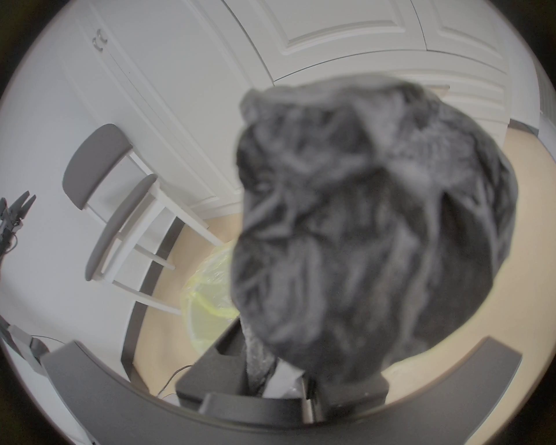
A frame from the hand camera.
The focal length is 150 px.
Of the spot at pixel x=184, y=116 and the spot at pixel x=199, y=337, the more distant from the viewpoint is the spot at pixel x=184, y=116.
The spot at pixel x=142, y=250 has a depth from the camera of 607 mm.
Depth comparison of the spot at pixel x=146, y=152 and the spot at pixel x=193, y=114: the farther is the spot at pixel x=146, y=152.
The Euclidean distance from the spot at pixel x=193, y=114 to the spot at pixel x=142, y=250 measures 693 mm.
Along the camera's viewing axis, the spot at pixel x=198, y=203 is 767 mm out.
In this image, the depth of the spot at pixel x=185, y=157 is roughly 519 mm.
